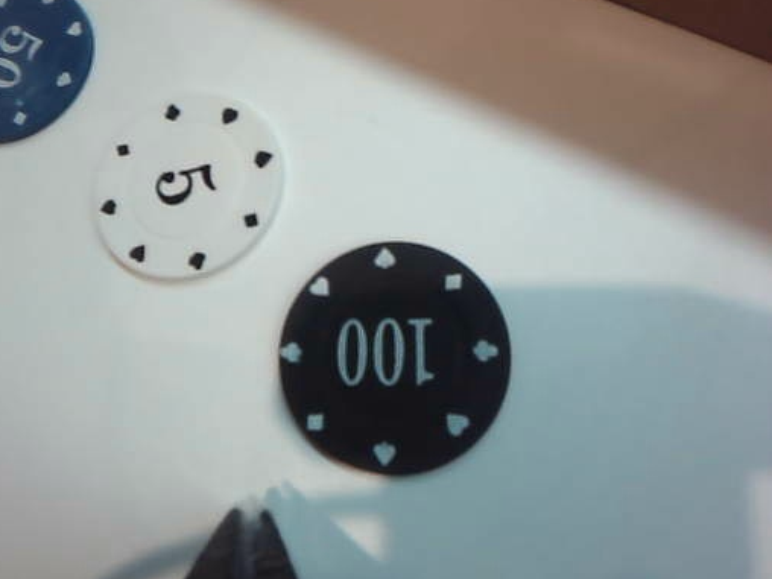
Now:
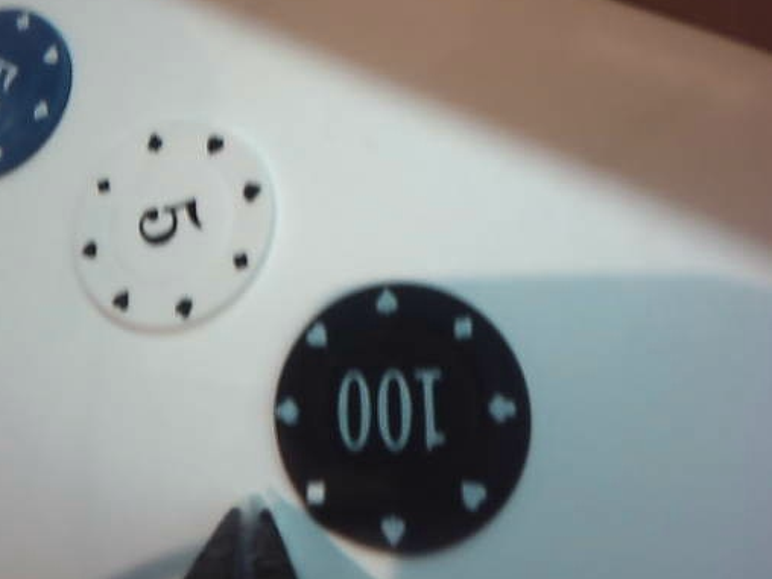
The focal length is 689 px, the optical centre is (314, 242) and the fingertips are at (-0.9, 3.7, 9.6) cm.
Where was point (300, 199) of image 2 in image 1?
[308, 168]
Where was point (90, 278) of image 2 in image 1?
[108, 233]
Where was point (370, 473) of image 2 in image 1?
[364, 405]
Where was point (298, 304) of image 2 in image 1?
[303, 261]
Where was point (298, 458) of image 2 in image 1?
[300, 392]
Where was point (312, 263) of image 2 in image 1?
[317, 223]
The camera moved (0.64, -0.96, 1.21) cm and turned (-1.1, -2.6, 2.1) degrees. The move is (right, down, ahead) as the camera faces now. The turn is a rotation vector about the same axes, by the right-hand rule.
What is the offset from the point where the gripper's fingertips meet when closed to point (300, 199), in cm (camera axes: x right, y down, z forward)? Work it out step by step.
In image 1: (308, 168)
Lens distortion: small
With the camera's turn undone = (308, 168) rotated by (1.1, 2.6, -2.1) degrees = (336, 154)
Disparity in y = 154 - 199 = -45 px
Pixels from centre = 154 - 242 = -88 px
Depth = (focal length * move down - pixels from centre * move ahead) / disparity = (689 * (-0.96) - (-88) * 1.21) / (-45) = (-661.44 - (-106.48)) / (-45) = -554.96 / (-45) = 12.3 cm
Right of the camera = (x - centre x) * depth / focal length = (300 - 314) * 12.3 / 689 = -0.2 cm
Down from the camera = (y - centre y) * depth / focal length = (199 - 242) * 12.3 / 689 = -0.8 cm
From the fingertips = (right, down, depth) - fingertips = (-0.2, -0.8, 12.3) - (-0.9, 3.7, 9.6) = (0.7, -4.5, 2.7) cm
Would closing now pinch that exact spot? no
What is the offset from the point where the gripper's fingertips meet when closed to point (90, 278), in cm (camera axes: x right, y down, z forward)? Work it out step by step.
In image 1: (108, 233)
Lens distortion: small
With the camera's turn undone = (108, 233) rotated by (1.1, 2.6, -2.1) degrees = (141, 227)
Disparity in x = 141 - 90 = 51 px
Pixels from centre = 141 - 314 = -173 px
Depth = (focal length * move right - pixels from centre * move ahead) / disparity = (689 * 0.64 - (-173) * 1.21) / 51 = (440.96 - (-209.33)) / 51 = 650.29 / 51 = 12.8 cm
Right of the camera = (x - centre x) * depth / focal length = (90 - 314) * 12.8 / 689 = -4.2 cm
Down from the camera = (y - centre y) * depth / focal length = (278 - 242) * 12.8 / 689 = 0.7 cm
From the fingertips = (right, down, depth) - fingertips = (-4.2, 0.7, 12.8) - (-0.9, 3.7, 9.6) = (-3.3, -3.0, 3.2) cm
Would closing now pinch that exact spot? no
